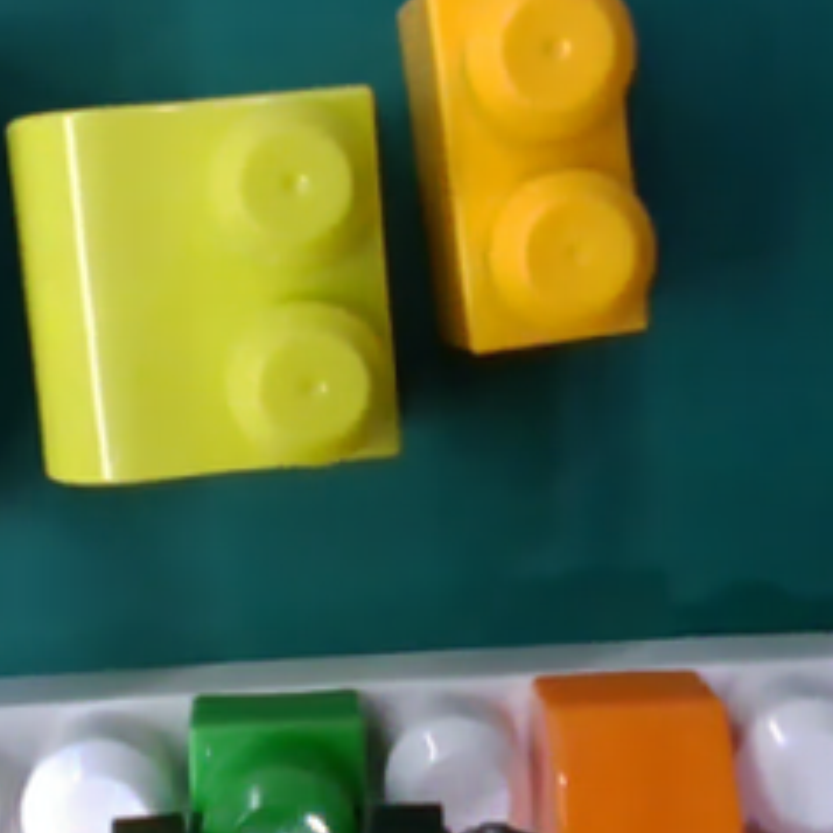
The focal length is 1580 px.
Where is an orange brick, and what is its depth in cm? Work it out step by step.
Pixel: (638, 743)
Opposite edges: (539, 792), (732, 787)
Span in the image = sqrt((732 - 539)^2 + (792 - 787)^2) = 193 px
Actual span: about 3.3 cm
Distance = focal length * actual span / span in the image = 1580 * 3.3 / 193 = 27.0 cm
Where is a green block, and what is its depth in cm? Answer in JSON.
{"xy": [278, 743], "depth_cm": 23.5}
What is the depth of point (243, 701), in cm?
27.7
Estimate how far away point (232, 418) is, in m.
0.269
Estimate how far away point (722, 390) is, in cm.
31.4
